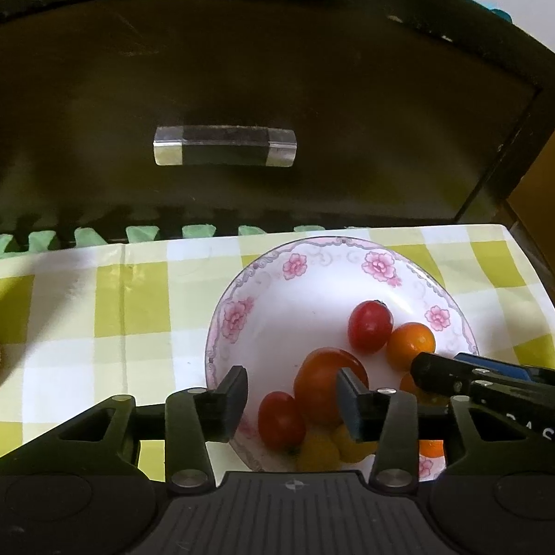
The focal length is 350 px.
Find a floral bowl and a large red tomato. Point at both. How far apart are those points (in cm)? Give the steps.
Floral bowl: at (290, 303), depth ~ 24.3 cm
Large red tomato: at (316, 376), depth ~ 18.6 cm
Gap across the image ~ 4.2 cm
Depth gap = 24.3 - 18.6 = 5.7 cm
Straight-line distance = sqrt(gap across the image**2 + depth gap**2) = sqrt(4.2**2 + 5.7**2) = 7.1 cm
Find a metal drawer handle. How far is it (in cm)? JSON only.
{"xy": [177, 146], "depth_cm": 19.0}
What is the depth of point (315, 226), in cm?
29.7
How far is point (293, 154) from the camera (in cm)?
21.3
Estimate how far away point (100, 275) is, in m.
0.232
